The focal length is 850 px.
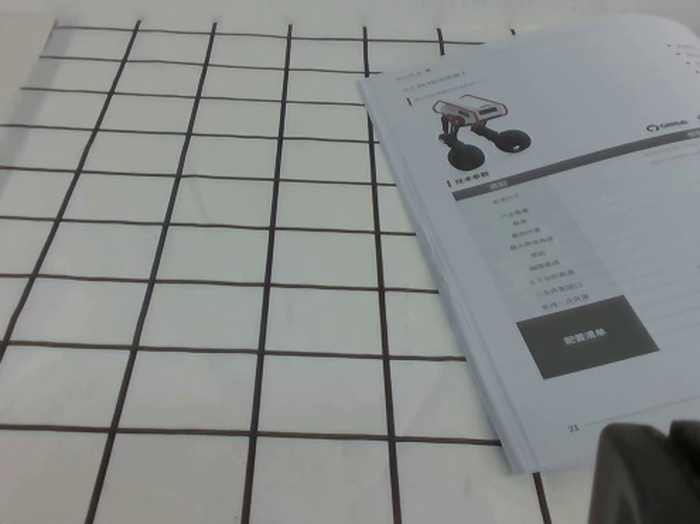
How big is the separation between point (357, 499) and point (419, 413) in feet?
0.143

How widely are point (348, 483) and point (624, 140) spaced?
0.218m

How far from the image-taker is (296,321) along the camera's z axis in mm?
343

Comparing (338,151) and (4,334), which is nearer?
(4,334)

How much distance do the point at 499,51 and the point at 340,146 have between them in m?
0.122

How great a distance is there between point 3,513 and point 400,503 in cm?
12.7

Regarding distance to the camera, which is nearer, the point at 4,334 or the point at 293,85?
the point at 4,334

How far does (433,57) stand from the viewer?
0.526 metres

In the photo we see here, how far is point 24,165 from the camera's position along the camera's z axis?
419 mm

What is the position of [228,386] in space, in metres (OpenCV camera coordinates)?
(-0.045, 0.046, 0.315)

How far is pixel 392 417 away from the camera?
30.7cm

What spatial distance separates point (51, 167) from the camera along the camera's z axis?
0.419m

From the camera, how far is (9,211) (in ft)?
1.282

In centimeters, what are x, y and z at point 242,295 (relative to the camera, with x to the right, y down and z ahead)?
(-4.5, 1.4, 35.4)

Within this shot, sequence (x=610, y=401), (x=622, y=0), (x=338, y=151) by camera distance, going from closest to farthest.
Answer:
(x=610, y=401)
(x=338, y=151)
(x=622, y=0)

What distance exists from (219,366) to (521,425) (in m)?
0.113

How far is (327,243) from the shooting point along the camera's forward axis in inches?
15.06

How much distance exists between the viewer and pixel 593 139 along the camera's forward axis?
409mm

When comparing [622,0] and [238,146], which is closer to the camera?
[238,146]

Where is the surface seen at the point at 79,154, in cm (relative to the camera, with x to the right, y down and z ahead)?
(-13.6, -5.4, 42.9)

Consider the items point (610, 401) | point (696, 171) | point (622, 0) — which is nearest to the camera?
point (610, 401)

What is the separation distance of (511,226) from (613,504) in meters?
0.280

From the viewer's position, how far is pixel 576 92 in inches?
17.48
